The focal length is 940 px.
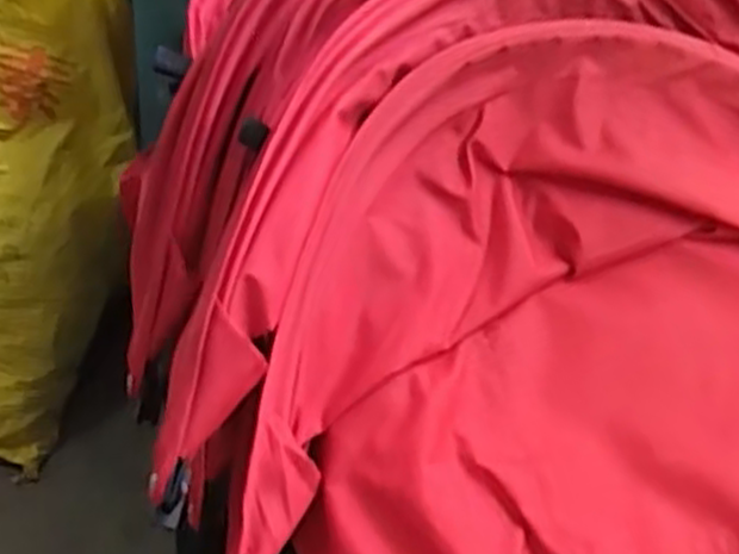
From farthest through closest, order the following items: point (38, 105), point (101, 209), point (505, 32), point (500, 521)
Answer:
1. point (101, 209)
2. point (38, 105)
3. point (505, 32)
4. point (500, 521)

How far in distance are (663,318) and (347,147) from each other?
0.228 m

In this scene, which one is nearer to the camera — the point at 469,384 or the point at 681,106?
the point at 469,384

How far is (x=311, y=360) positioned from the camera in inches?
21.96

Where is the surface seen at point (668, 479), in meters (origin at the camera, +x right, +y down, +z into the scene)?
(0.174, 0.118, 0.546)

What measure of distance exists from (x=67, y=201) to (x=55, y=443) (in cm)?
39.7

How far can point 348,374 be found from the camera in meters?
0.565

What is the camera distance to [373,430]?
1.823 ft

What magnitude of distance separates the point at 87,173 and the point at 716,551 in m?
1.212

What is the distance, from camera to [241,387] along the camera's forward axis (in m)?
0.521

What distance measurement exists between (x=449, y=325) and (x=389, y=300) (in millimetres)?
42

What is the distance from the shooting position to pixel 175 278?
603 mm

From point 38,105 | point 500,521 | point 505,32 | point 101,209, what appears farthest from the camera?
point 101,209

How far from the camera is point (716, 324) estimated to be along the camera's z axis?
58.8 cm

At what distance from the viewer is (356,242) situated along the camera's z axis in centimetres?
58.9

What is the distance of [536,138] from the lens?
25.57 inches

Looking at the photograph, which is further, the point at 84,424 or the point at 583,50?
the point at 84,424

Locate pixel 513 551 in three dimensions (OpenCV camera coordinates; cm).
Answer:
(8.0, 15.2, 52.3)

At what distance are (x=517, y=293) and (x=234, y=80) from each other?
23.3 centimetres

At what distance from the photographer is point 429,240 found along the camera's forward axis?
61.8 centimetres

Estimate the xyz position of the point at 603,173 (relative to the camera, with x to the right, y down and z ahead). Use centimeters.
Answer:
(16.1, -7.1, 64.7)

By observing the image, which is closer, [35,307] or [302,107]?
[302,107]

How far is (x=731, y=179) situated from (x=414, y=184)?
239 mm
